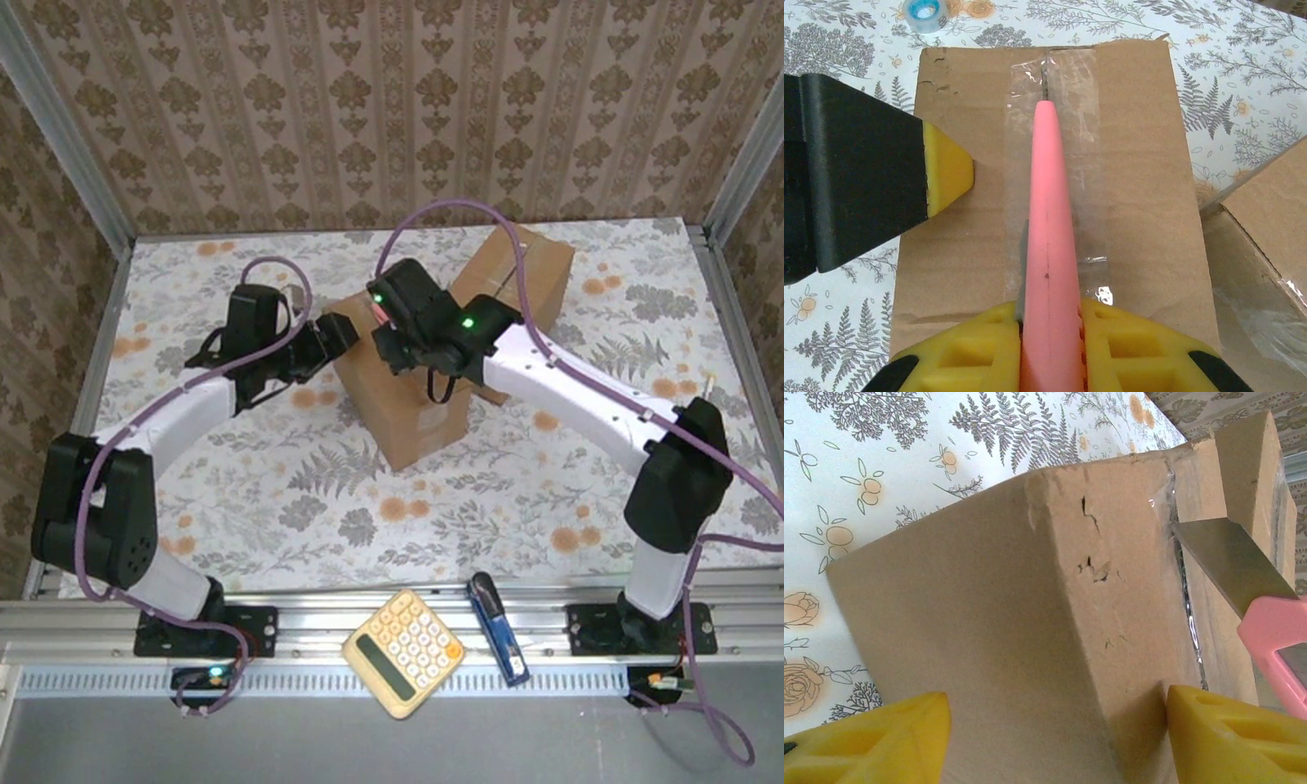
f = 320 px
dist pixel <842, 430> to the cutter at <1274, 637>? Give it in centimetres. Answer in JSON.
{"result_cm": 23.3}

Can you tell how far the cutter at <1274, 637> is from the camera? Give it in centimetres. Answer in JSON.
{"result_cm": 9.7}

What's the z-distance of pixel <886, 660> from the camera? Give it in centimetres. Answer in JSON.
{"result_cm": 15.0}

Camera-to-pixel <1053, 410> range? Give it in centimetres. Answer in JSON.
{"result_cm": 32.1}

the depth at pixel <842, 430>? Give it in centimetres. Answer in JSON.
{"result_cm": 18.2}

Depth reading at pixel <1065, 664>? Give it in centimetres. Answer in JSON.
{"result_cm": 7.2}

